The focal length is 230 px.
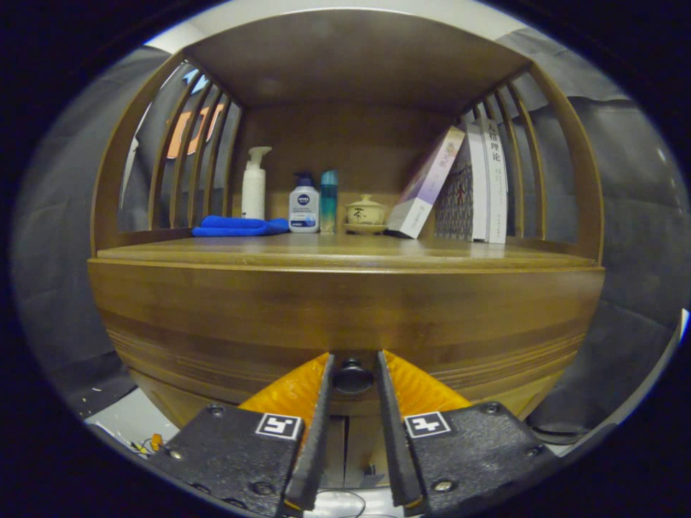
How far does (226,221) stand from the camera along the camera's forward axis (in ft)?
1.122

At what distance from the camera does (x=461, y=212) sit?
14.06 inches

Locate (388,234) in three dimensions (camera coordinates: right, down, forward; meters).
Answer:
(0.079, -0.051, 0.423)

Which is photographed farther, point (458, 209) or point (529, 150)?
point (458, 209)

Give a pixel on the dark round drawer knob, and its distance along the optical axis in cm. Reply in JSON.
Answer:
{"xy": [353, 376], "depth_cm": 12.0}

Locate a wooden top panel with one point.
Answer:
[353, 54]

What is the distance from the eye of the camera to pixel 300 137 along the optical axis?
0.445 metres

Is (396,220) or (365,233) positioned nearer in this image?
(396,220)

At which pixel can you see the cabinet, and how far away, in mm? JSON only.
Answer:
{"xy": [177, 337], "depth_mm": 137}

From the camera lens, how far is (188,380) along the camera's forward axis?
14.2cm

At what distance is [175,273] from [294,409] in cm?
12.6

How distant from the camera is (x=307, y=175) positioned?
1.430ft

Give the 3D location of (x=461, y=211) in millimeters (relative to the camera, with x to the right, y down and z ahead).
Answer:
(198, -95, 357)

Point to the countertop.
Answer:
(350,251)

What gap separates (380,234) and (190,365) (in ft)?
1.250

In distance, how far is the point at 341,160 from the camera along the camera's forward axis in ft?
1.501

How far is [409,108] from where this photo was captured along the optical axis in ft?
1.406

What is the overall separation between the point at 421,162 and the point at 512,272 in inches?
14.44

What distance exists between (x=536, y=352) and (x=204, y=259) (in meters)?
0.291

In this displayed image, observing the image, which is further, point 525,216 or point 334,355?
point 525,216

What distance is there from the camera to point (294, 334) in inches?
5.38
